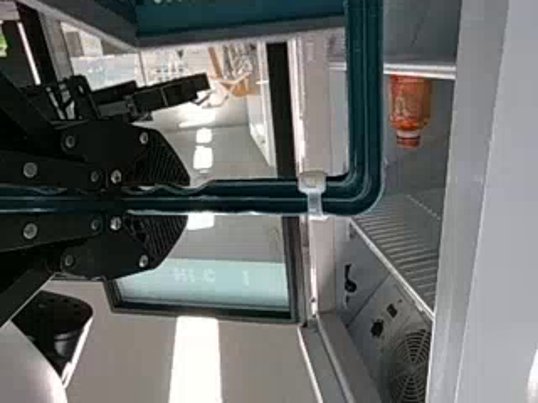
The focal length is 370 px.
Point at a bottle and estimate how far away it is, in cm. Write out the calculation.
Location: (411, 88)
Edges: (390, 112), (429, 112)
Span in pixels = 429 - 390 = 39 px
Physical span ≈ 5.9 cm
Distance from the camera = focal length * physical span / span in pixels = 370 * 5.9 / 39 = 56.0 cm
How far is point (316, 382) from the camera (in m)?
0.77
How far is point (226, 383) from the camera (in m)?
1.93
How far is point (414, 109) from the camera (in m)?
0.56
